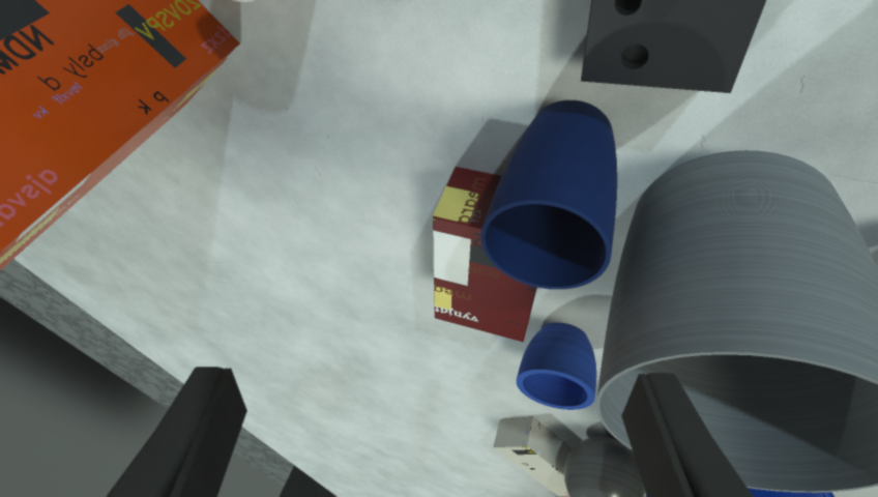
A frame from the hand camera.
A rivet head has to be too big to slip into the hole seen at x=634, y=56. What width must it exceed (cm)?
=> 1
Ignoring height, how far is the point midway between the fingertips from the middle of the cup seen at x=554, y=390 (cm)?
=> 20
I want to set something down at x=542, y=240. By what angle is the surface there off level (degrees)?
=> 88
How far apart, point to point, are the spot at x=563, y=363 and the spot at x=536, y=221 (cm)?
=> 12
